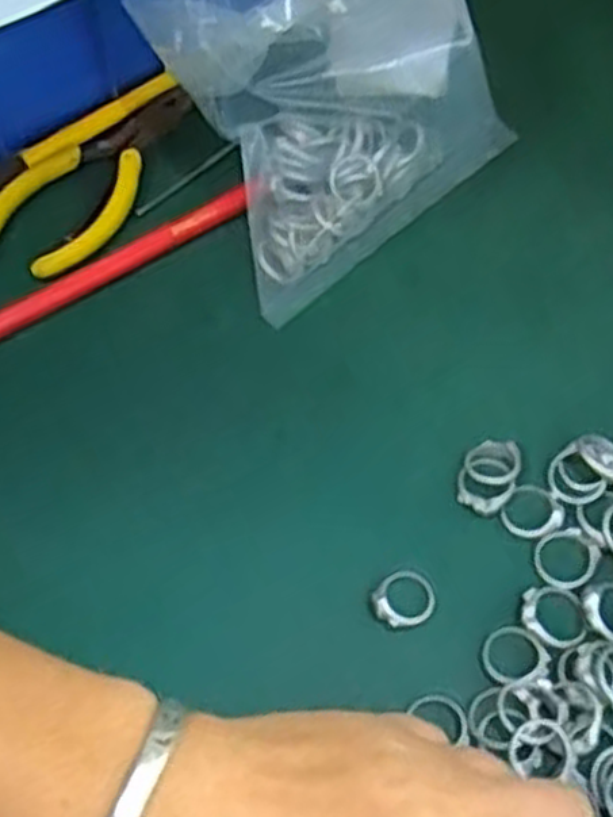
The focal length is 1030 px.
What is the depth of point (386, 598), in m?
0.342
